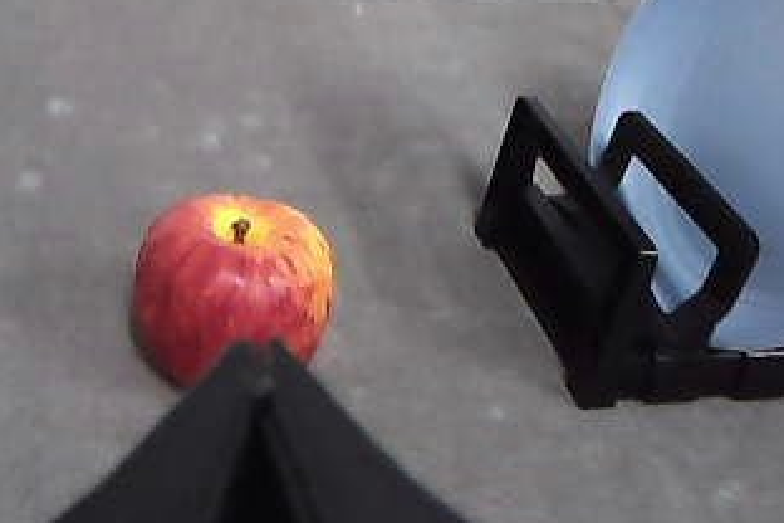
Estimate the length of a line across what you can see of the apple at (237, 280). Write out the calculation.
Physical size ≈ 7.6 cm
Opposite edges: (131, 302), (333, 261)
Size in pixels = √((333 − 131)² + (302 − 261)²) = 206 px
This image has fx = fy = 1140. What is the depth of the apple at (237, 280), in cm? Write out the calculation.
Depth = focal length × physical size / size in pixels = 1140 × 7.6 / 206 = 42.1 cm
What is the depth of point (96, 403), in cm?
41.8
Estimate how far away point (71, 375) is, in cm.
42.8
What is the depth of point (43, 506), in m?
0.374
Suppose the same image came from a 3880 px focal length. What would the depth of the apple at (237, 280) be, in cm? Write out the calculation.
Depth = focal length × physical size / size in pixels = 3880 × 7.6 / 206 = 143.1 cm
